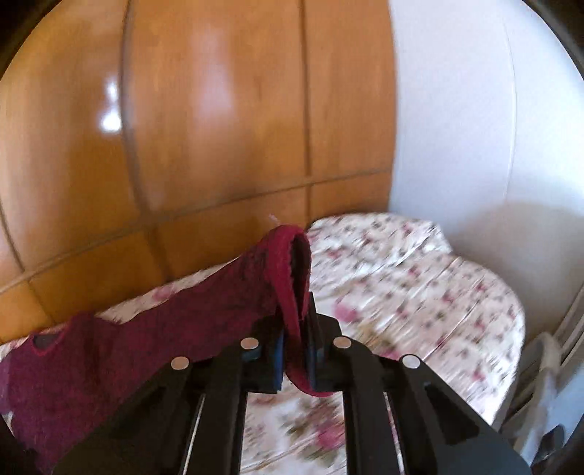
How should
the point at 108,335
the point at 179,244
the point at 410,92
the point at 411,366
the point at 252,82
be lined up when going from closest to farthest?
the point at 411,366 < the point at 108,335 < the point at 252,82 < the point at 179,244 < the point at 410,92

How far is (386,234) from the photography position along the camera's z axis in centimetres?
52.8

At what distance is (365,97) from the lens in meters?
0.551

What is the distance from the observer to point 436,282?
1.399ft

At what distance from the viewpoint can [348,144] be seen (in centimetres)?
60.0

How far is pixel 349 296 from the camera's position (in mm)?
420

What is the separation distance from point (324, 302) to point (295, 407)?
0.210 m

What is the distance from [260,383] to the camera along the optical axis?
0.066m

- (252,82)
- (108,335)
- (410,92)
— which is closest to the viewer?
(108,335)

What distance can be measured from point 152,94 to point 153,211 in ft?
0.805

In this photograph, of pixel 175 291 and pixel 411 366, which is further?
pixel 175 291

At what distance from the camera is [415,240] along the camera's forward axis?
527mm

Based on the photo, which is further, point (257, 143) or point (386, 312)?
point (257, 143)

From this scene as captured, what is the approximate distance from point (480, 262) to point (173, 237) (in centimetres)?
91.4

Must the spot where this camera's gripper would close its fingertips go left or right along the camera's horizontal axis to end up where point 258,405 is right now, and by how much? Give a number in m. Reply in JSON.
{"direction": "left", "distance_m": 0.044}

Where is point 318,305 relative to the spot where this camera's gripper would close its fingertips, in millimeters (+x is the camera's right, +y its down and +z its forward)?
(49, 76, 274)

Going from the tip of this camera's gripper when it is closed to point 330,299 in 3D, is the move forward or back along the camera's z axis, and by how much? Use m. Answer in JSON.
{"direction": "forward", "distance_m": 0.285}

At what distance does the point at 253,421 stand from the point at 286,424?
0.043 m

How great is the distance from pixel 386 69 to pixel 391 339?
0.785 m

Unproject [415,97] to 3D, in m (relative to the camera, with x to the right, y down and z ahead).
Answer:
(0.424, -0.499, 0.556)

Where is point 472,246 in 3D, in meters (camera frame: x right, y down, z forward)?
(0.610, 0.007, 0.574)

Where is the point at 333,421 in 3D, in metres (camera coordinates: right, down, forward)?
(0.054, 0.223, 0.217)

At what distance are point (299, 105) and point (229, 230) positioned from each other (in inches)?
13.69

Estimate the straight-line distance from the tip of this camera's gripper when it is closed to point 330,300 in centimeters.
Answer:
30.3

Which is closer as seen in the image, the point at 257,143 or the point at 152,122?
the point at 152,122

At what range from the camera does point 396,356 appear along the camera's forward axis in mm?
291

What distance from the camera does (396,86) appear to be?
590 mm
